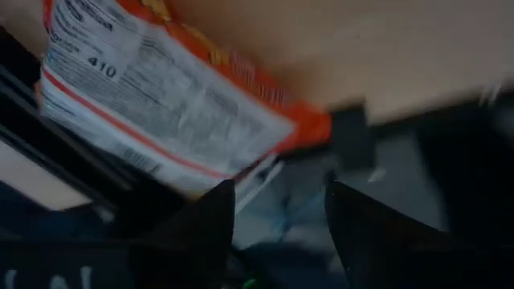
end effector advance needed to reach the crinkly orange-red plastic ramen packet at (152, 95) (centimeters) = 4
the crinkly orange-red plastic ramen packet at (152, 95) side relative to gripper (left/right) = left
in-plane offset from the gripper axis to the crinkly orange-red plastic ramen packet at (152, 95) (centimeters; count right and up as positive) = (-7, 3)
